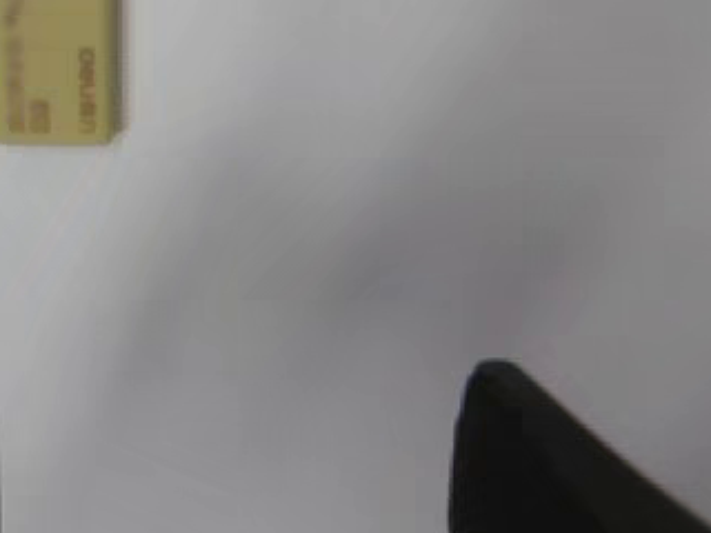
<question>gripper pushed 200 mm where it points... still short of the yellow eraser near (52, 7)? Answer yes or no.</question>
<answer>no</answer>
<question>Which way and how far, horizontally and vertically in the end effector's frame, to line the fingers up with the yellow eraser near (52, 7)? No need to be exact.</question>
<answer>It's 3 cm to the left and 3 cm up.</answer>
